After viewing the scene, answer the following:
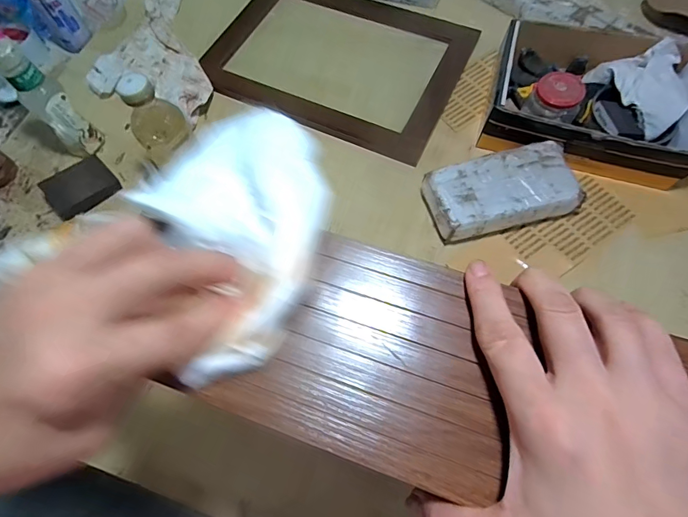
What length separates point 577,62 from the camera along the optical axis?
70.0 centimetres

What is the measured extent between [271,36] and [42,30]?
48.6 cm

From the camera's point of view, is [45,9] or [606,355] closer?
[606,355]

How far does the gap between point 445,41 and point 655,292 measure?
1.851ft

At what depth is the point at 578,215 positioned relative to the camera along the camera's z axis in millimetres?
636

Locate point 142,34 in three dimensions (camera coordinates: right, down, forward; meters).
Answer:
(-0.407, -0.452, 0.767)

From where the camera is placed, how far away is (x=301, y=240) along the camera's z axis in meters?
0.202

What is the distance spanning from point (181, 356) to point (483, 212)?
491 millimetres

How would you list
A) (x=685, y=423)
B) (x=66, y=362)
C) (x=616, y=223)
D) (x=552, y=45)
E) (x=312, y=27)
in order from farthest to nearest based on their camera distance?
(x=312, y=27) → (x=552, y=45) → (x=616, y=223) → (x=685, y=423) → (x=66, y=362)

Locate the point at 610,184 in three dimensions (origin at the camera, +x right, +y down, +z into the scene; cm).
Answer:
(43.0, -12.1, 65.6)

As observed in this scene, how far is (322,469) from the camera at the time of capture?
20.90 inches

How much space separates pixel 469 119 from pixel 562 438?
66.4cm

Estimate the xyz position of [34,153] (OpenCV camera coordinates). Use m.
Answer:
(-0.558, -0.190, 0.687)

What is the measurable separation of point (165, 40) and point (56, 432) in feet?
2.806

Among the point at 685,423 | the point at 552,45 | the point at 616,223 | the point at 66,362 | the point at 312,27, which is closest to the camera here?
the point at 66,362

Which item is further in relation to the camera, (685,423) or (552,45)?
(552,45)

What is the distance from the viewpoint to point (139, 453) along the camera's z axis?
19.79 inches

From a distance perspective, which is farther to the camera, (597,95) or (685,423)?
(597,95)

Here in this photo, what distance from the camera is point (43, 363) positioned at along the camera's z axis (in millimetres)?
131

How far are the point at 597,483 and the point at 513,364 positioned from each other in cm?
4.7

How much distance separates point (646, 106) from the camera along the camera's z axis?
0.641 metres

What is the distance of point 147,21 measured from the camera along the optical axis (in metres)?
0.784

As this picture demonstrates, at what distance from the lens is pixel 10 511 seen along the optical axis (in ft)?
4.137
